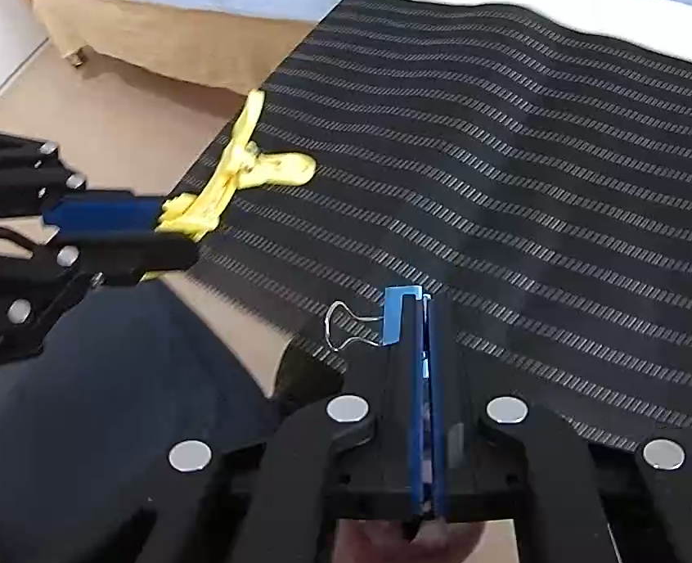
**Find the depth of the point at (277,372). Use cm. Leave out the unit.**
75.3

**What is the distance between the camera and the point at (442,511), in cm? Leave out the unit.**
7.4

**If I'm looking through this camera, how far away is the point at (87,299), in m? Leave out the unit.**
0.301

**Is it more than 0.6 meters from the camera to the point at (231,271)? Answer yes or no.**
no

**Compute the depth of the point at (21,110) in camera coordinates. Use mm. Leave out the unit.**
1475

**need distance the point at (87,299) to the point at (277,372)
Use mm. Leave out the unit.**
472

